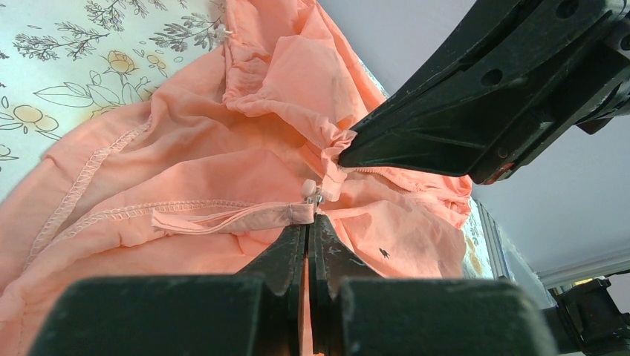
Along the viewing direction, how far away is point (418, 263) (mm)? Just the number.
335
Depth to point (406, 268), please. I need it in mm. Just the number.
318
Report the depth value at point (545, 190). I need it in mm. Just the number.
687
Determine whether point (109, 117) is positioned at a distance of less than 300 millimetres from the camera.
yes
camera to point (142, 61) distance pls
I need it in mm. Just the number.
224
